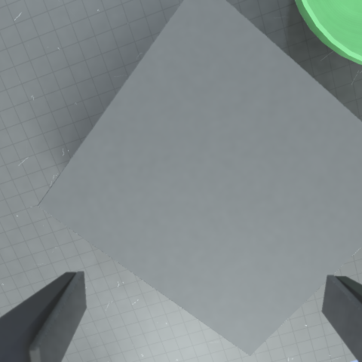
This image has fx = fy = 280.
[request] Compare the depth of the box near (229, 176) and the spot at pixel (1, 182); which is closer to the camera?
[A] the spot at pixel (1, 182) [B] the box near (229, 176)
[reply] B
[request] Judging from the image, how far is the box near (229, 176) from the spot at pixel (323, 228)?
[A] 0.053m [B] 0.087m [C] 0.141m
[reply] B
[request] how far away is the spot at pixel (323, 228) from the camera in this shot
[A] 0.226m [B] 0.414m
[reply] A
[request] The spot at pixel (43, 4) and the spot at pixel (277, 114): which is further from the camera?
[A] the spot at pixel (277, 114) [B] the spot at pixel (43, 4)
[reply] B
